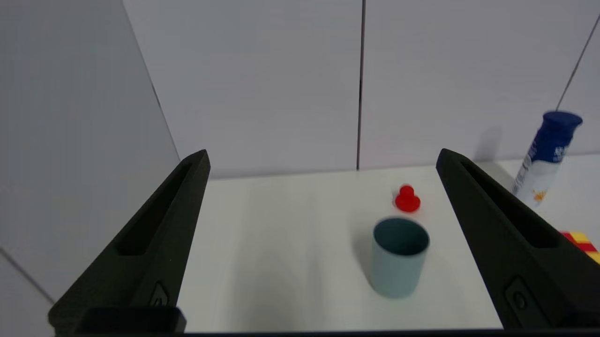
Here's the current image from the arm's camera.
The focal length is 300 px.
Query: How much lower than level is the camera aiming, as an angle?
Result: 35°.
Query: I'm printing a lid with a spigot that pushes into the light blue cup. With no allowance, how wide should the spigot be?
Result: 6.7 centimeters.
